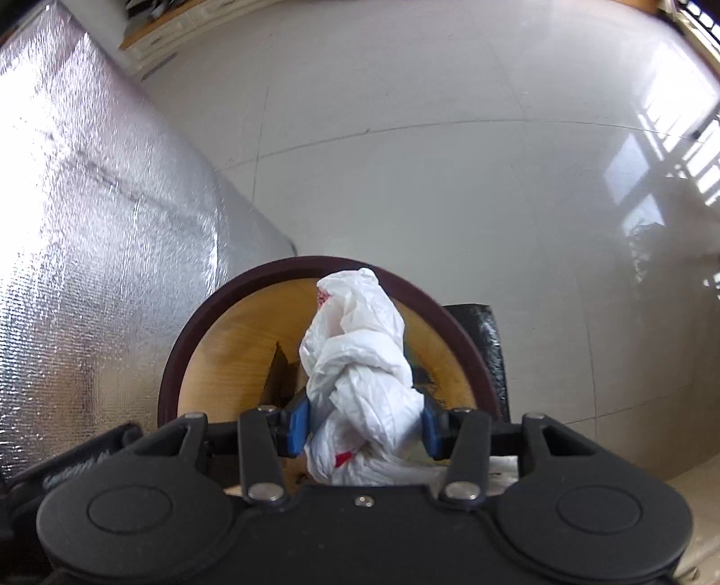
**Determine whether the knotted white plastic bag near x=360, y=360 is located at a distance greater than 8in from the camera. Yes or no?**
No

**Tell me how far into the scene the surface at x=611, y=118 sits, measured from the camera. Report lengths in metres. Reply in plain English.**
Relative to the camera, the surface at x=611, y=118 sits at a depth of 0.692m.

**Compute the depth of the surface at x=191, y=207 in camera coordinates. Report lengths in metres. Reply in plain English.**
The depth of the surface at x=191, y=207 is 0.367m.

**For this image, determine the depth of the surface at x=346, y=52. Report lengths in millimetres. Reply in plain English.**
The distance from the camera to the surface at x=346, y=52 is 899mm.

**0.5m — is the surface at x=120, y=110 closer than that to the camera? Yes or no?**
Yes

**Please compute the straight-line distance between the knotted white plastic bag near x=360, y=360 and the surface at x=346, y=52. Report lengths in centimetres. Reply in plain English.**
The vector from the knotted white plastic bag near x=360, y=360 to the surface at x=346, y=52 has a length of 120.3cm.

